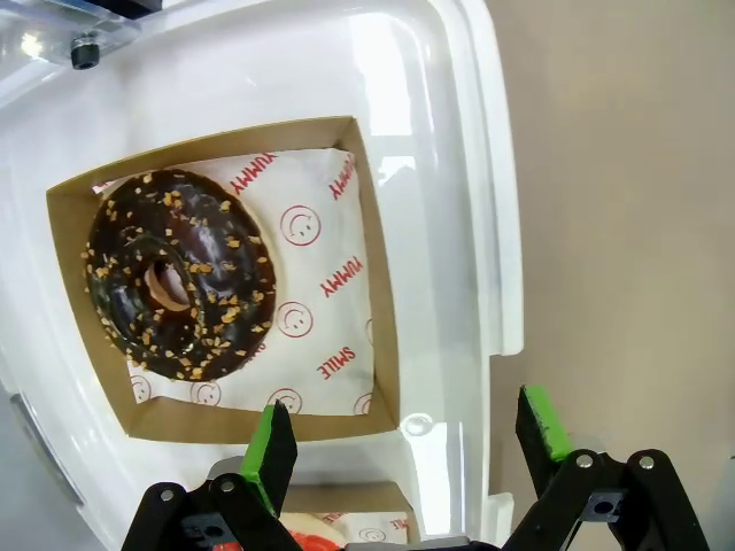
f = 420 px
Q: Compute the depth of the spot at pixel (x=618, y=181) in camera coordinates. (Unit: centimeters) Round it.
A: 18 centimeters.
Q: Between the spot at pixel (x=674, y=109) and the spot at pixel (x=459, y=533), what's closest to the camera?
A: The spot at pixel (x=674, y=109).
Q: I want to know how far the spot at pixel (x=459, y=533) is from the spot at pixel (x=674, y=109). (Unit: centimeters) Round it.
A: 29 centimeters.
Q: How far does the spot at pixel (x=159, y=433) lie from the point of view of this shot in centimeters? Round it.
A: 19 centimeters.
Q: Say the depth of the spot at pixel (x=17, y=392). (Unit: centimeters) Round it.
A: 20 centimeters.
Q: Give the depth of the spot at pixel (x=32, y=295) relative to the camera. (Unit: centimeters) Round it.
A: 19 centimeters.
